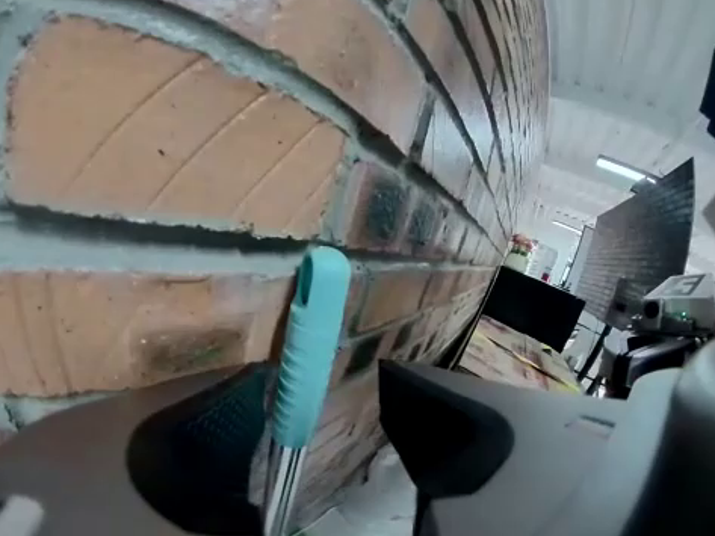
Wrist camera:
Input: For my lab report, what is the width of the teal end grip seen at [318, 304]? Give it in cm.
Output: Roughly 2.2 cm.
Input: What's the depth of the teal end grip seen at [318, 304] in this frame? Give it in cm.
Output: Approximately 8.9 cm.
